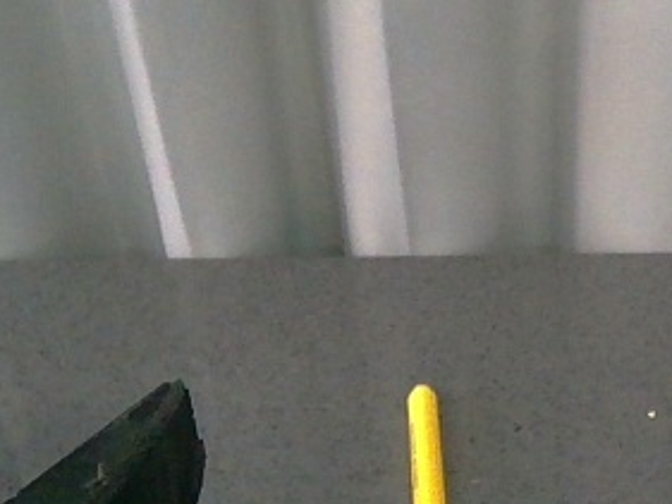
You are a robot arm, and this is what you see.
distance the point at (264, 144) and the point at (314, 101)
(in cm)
4.8 centimetres.

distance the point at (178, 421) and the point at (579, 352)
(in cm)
48.0 centimetres.

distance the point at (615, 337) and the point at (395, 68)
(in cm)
21.5 centimetres.

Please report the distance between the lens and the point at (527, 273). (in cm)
63.1 centimetres.

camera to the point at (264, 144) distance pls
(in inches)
26.5 inches.

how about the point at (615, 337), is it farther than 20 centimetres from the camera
Yes.

